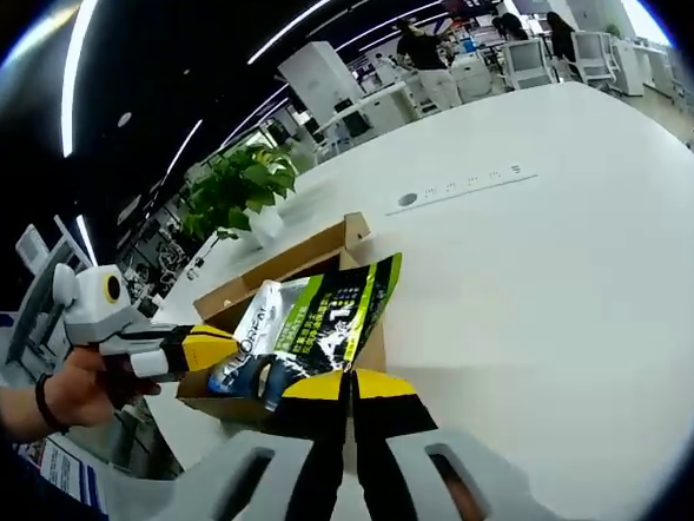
Query: distance from the spot at pixel (338, 362) to the spot at pixel (282, 83) in metres? Digits only.
Result: 6.387
Query: What depth does the camera see the spot at pixel (156, 282) at in metres? Digits only.
Result: 4.328
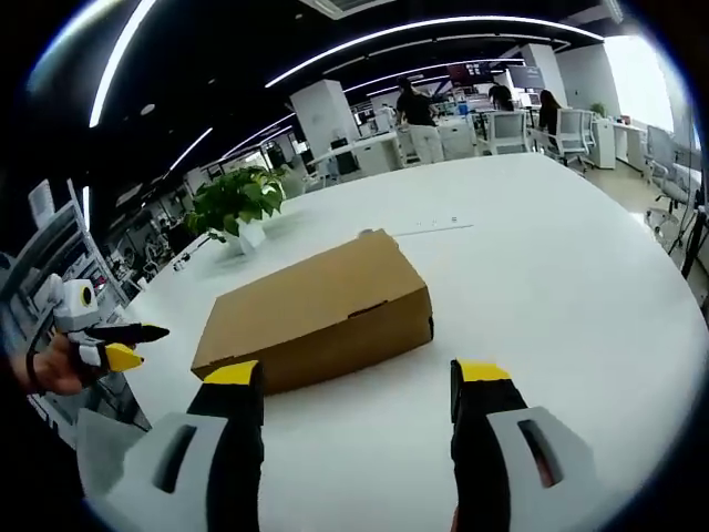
Query: distance from the spot at pixel (299, 186) to the spot at pixel (245, 228) in metres? Digits only.
Result: 4.016
Query: What depth does the camera see the spot at pixel (399, 441) at in metres? Digits only.
Result: 0.173
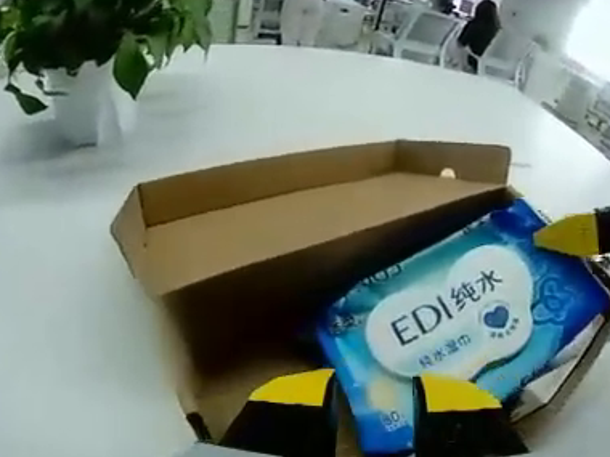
Query: distance from the spot at pixel (437, 420) to the spot at pixel (556, 456) in metres? Digits only.
Result: 0.217
Query: What depth does the camera see the spot at pixel (540, 85) at in metres? Digits only.
Result: 2.912
